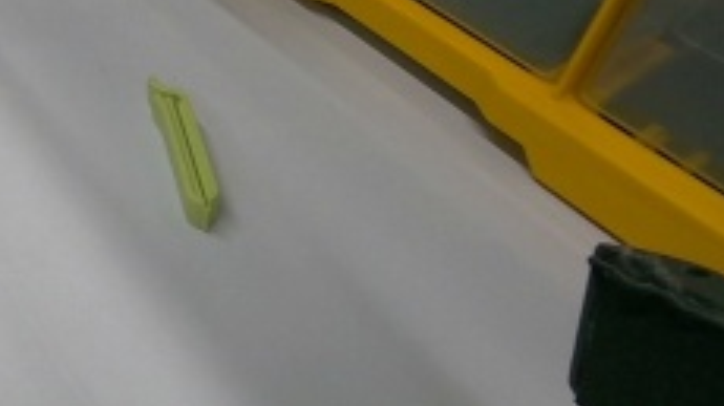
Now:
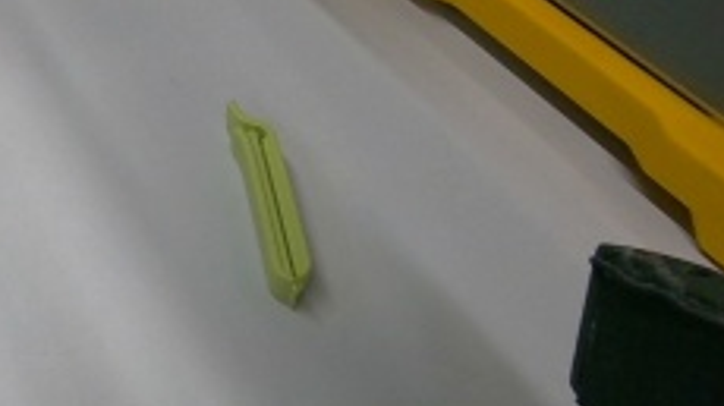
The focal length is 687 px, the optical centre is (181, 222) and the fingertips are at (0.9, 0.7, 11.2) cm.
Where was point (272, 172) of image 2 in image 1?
[186, 127]
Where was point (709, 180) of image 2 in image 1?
[533, 120]
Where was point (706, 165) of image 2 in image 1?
[529, 107]
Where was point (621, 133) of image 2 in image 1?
[466, 91]
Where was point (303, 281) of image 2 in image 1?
[213, 205]
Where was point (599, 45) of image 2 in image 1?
[448, 26]
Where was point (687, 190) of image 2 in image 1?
[519, 130]
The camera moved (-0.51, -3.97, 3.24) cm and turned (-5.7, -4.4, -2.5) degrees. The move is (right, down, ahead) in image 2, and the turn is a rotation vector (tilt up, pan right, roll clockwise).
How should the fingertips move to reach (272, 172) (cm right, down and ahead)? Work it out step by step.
In image 1: (186, 127)
Lens distortion: small
Corrected for the turn = (186, 127) rotated by (5.7, 4.4, 2.5) degrees = (245, 57)
Disparity in y = 57 - 172 = -115 px
Pixels from centre = 57 - 222 = -165 px
Depth = (focal length * move down - pixels from centre * move ahead) / disparity = (687 * (-3.97) - (-165) * 3.24) / (-115) = (-2727.39 - (-534.6)) / (-115) = -2192.79 / (-115) = 19.1 cm
Right of the camera = (x - centre x) * depth / focal length = (272 - 181) * 19.1 / 687 = 2.5 cm
Down from the camera = (y - centre y) * depth / focal length = (172 - 222) * 19.1 / 687 = -1.4 cm
Offset = (right, down, depth) - fingertips = (2.5, -1.4, 19.1) - (0.9, 0.7, 11.2) = (1.6, -2.1, 7.9) cm
If I closed now, would that point be between the fingertips? no
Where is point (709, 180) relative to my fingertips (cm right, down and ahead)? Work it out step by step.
In image 1: (533, 120)
Lens distortion: small
Corrected for the turn = (533, 120) rotated by (5.7, 4.4, 2.5) degrees = (616, 60)
Disparity in y = 60 - 180 = -120 px
Pixels from centre = 60 - 222 = -162 px
Depth = (focal length * move down - pixels from centre * move ahead) / disparity = (687 * (-3.97) - (-162) * 3.24) / (-120) = (-2727.39 - (-524.88)) / (-120) = -2202.51 / (-120) = 18.4 cm
Right of the camera = (x - centre x) * depth / focal length = (709 - 181) * 18.4 / 687 = 14.1 cm
Down from the camera = (y - centre y) * depth / focal length = (180 - 222) * 18.4 / 687 = -1.1 cm
Offset = (right, down, depth) - fingertips = (14.1, -1.1, 18.4) - (0.9, 0.7, 11.2) = (13.2, -1.8, 7.2) cm
If I closed now, would that point be between the fingertips? no
